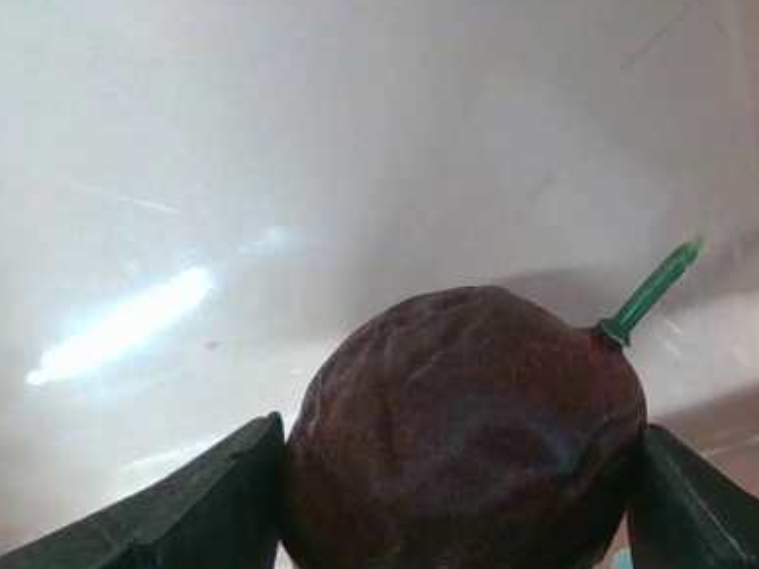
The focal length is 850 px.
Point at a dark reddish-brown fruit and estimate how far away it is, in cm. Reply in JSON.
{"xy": [463, 442], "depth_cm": 11.5}
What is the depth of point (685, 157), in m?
0.165
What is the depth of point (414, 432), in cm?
11.7
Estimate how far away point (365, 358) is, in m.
0.125
